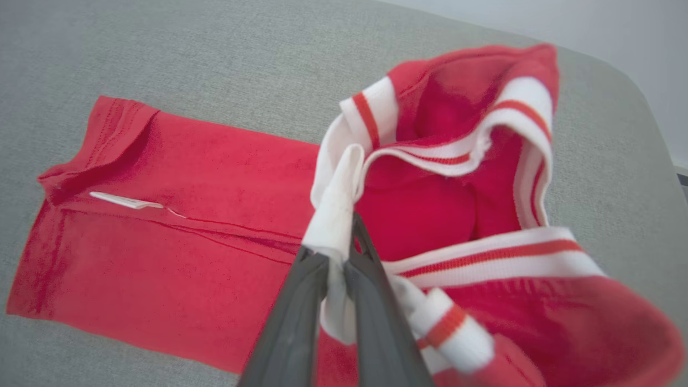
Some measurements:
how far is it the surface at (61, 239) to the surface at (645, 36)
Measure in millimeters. around 833 mm
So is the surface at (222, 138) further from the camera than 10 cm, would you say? yes
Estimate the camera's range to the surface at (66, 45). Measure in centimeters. around 25.4 cm
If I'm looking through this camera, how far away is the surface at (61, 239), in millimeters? around 186 mm
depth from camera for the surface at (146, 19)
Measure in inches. around 11.0 in
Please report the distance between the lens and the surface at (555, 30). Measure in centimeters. around 48.1 cm
